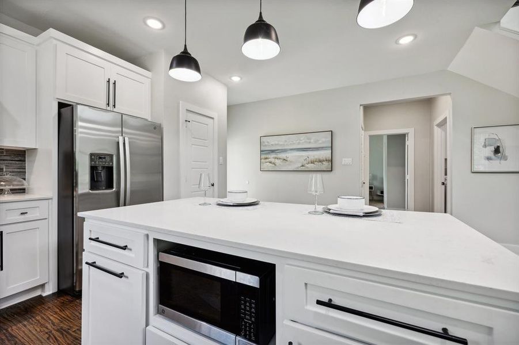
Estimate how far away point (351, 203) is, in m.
1.253
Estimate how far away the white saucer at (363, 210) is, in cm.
126.6
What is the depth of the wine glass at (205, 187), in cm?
164.7
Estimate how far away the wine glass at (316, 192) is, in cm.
130.5
